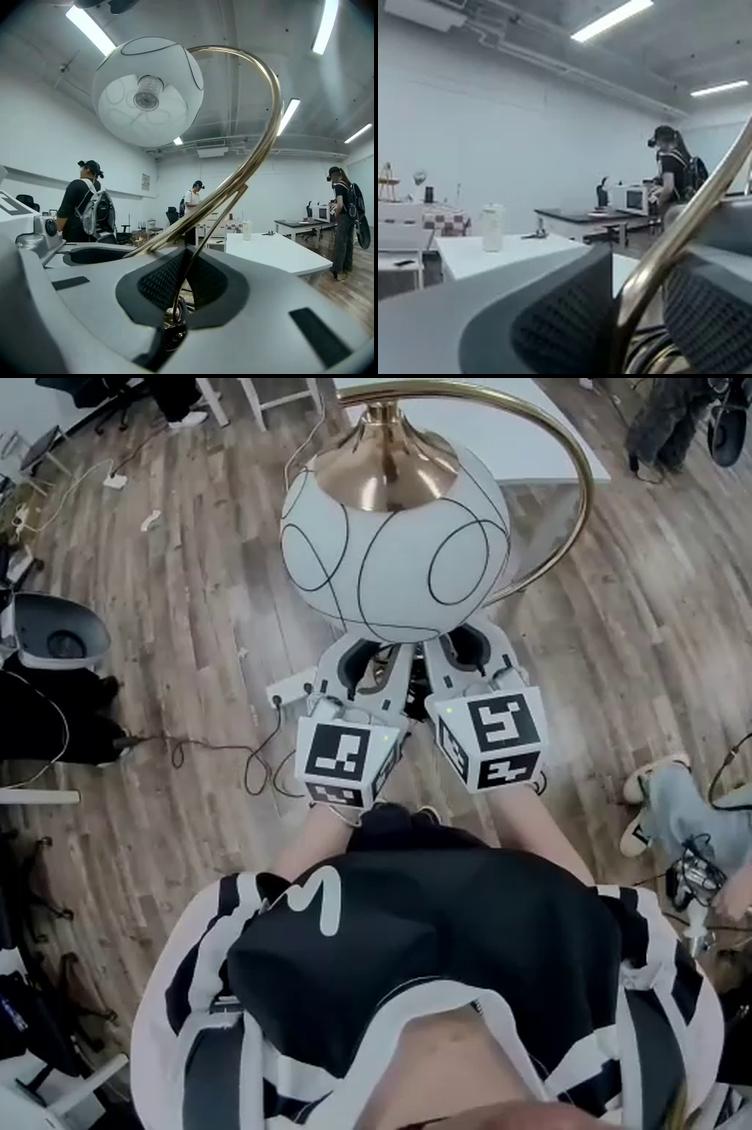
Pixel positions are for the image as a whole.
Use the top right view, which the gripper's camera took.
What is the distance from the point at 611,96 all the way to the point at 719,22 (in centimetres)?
247.7

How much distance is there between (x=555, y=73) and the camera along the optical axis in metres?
4.178

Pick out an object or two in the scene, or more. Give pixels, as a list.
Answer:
- brass stem [735,156]

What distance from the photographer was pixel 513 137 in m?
3.886

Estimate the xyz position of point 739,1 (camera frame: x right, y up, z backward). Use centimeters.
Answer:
(233.0, 253.6, -253.2)

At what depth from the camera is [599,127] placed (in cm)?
483.1

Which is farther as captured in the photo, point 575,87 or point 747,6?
point 575,87

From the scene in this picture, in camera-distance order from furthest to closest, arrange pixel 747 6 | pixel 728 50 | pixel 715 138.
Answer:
pixel 715 138, pixel 728 50, pixel 747 6

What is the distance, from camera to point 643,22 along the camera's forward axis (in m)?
3.477

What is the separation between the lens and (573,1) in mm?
3159

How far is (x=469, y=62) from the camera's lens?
132.33 inches

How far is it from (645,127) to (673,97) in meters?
1.037

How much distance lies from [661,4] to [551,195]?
335.1 cm

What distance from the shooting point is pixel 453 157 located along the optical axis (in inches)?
135.74

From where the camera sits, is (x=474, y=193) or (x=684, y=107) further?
(x=684, y=107)

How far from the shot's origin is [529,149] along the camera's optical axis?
4053mm

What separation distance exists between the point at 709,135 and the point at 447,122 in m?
5.001

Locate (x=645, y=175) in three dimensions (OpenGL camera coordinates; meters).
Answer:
(1.728, 0.212, -5.663)
